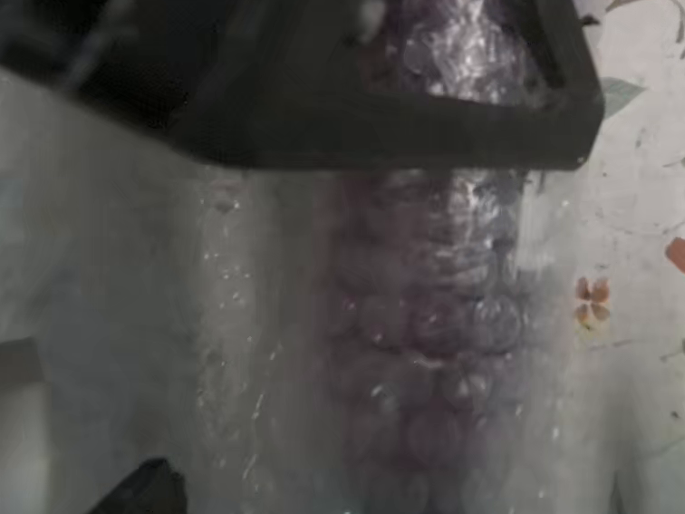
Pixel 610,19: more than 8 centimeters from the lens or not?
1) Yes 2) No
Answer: 1
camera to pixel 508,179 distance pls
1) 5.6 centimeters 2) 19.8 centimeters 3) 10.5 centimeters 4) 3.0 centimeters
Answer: 3
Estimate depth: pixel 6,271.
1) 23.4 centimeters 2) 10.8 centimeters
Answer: 1
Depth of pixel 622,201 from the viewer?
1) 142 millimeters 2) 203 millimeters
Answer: 1
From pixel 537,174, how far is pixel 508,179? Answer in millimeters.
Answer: 7 millimeters
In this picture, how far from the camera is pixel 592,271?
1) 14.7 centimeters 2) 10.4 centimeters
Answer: 1
